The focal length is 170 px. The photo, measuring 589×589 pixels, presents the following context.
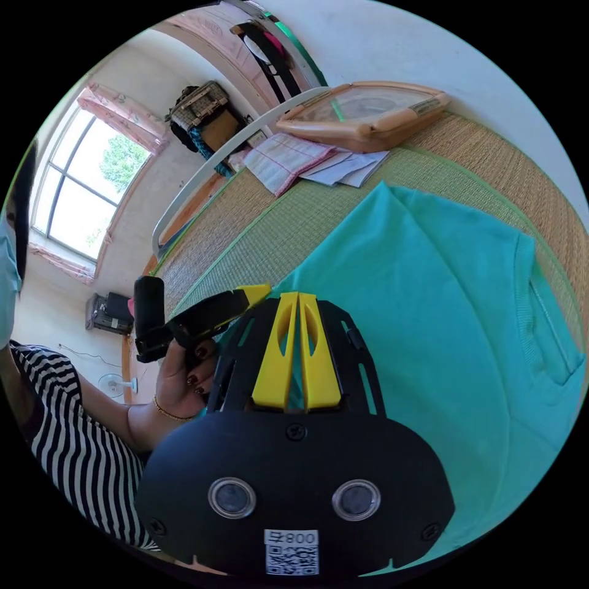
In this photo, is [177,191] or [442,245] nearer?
[442,245]

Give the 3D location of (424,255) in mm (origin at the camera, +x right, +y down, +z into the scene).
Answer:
(165, -58, 182)

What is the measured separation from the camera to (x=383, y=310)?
18.7cm

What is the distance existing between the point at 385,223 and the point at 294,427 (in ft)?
0.836

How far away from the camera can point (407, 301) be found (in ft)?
0.589

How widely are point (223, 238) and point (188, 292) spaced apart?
0.178m

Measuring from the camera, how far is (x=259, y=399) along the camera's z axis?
0.195 feet

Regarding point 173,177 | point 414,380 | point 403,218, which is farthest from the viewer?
point 173,177

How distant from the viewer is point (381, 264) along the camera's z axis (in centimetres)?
20.3

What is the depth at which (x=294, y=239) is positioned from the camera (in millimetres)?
300

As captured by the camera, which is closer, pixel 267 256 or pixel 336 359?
pixel 336 359

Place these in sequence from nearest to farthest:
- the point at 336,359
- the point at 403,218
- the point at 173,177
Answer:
the point at 336,359
the point at 403,218
the point at 173,177

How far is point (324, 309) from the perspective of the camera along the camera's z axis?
0.103 m

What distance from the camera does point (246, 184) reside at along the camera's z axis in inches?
18.01

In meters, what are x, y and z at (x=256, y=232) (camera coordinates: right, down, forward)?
(-0.087, -0.147, 0.353)

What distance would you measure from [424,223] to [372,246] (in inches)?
3.62

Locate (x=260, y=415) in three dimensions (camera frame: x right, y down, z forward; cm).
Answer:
(-1.2, 3.8, 4.9)

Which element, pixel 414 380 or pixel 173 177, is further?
pixel 173 177

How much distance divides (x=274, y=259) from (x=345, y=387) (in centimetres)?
27.5

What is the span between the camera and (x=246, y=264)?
34.0cm

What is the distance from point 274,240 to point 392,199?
0.221m

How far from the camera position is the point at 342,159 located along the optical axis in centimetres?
29.6

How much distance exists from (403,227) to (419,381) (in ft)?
0.648
